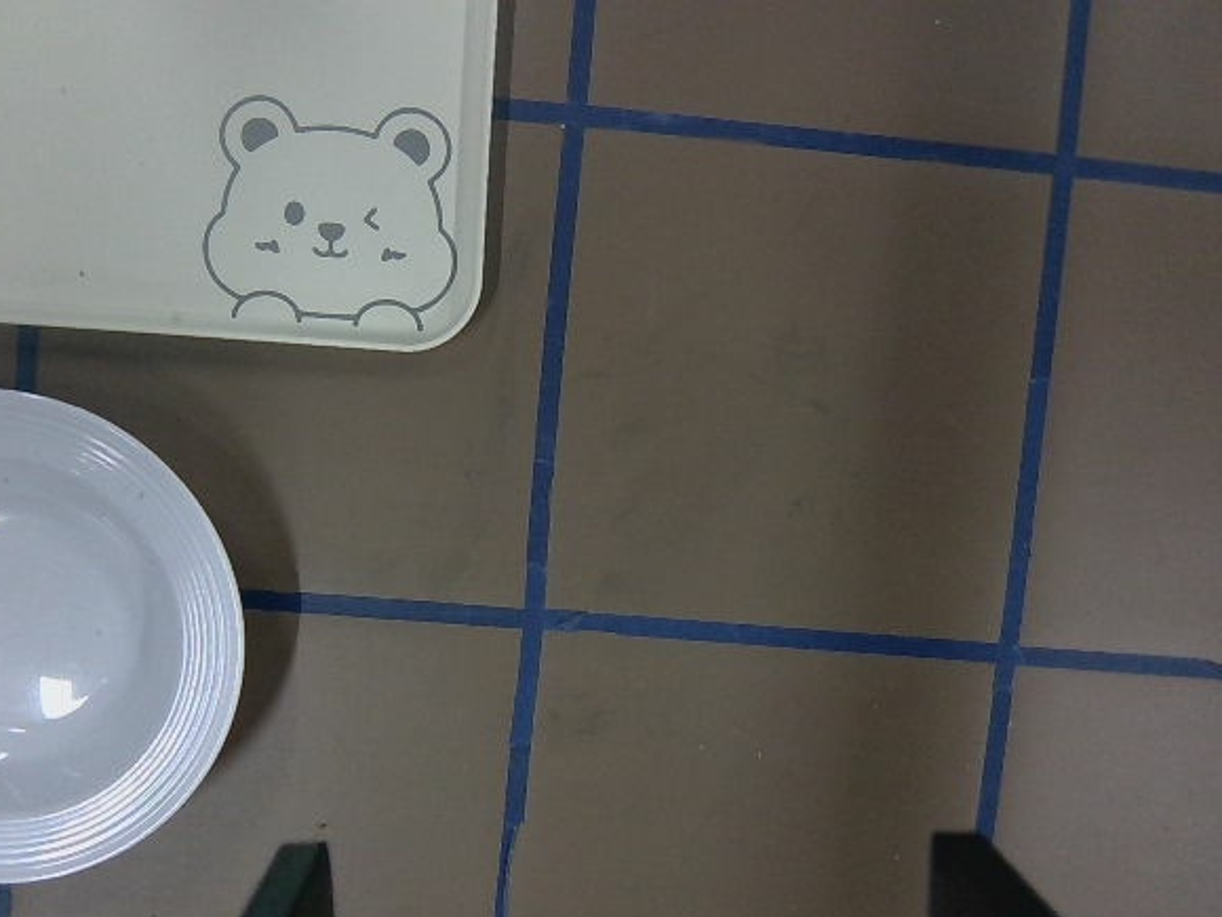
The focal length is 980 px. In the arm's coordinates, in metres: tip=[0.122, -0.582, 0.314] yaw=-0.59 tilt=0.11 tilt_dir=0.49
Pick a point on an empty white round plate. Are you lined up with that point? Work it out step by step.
Empty white round plate: at (20, 633)
Where the gripper would land: (547, 613)
Offset right in the image ≈ -0.249 m
Offset up in the image ≈ -0.003 m
Image right, in the arm's axes = (cos(yaw), sin(yaw)) = (cos(-0.59), sin(-0.59)) = (0.831, -0.556)
Image up, in the arm's axes = (-sin(yaw), cos(yaw)) = (0.556, 0.831)
Move = offset right × image right + offset up × image up = -0.249 × (0.831, -0.556) + (-0.003) × (0.556, 0.831) = (-0.209, 0.136) m
Target = tip + move = (0.122, -0.582) + (-0.209, 0.136) = (-0.087, -0.446) m
Length of the move = √((-0.209)² + 0.136²) = 0.249 m
Lined up (within 0.02 m)? 0.249 ≥ 0.02, so no
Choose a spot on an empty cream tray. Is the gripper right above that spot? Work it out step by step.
Empty cream tray: at (87, 146)
Where the gripper would land: (547, 613)
Offset right in the image ≈ -0.206 m
Offset up in the image ≈ 0.222 m
Image right, in the arm's axes = (cos(yaw), sin(yaw)) = (cos(-0.59), sin(-0.59)) = (0.831, -0.556)
Image up, in the arm's axes = (-sin(yaw), cos(yaw)) = (0.556, 0.831)
Move = offset right × image right + offset up × image up = -0.206 × (0.831, -0.556) + 0.222 × (0.556, 0.831) = (-0.048, 0.299) m
Target = tip + move = (0.122, -0.582) + (-0.048, 0.299) = (0.074, -0.283) m
Length of the move = √((-0.048)² + 0.299²) = 0.303 m
Lined up (within 0.02 m)? 0.303 ≥ 0.02, so no
